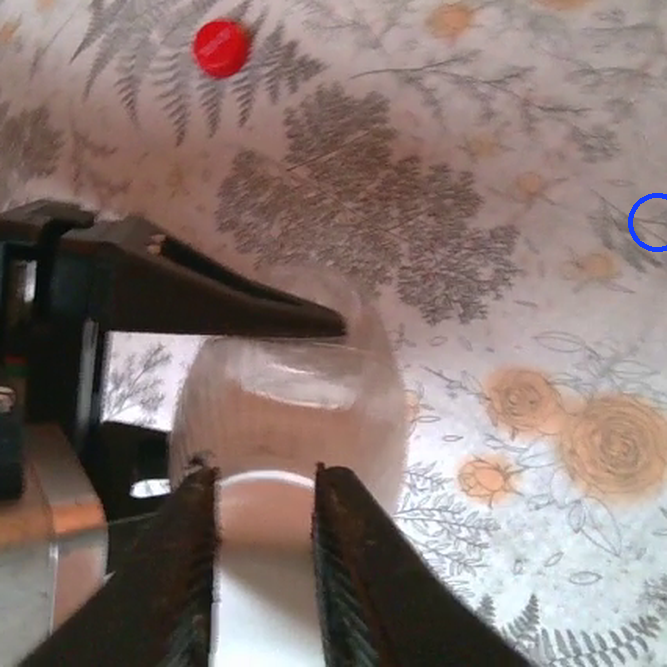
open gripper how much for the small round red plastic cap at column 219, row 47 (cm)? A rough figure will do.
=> 3 cm
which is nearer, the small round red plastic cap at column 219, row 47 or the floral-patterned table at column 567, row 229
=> the floral-patterned table
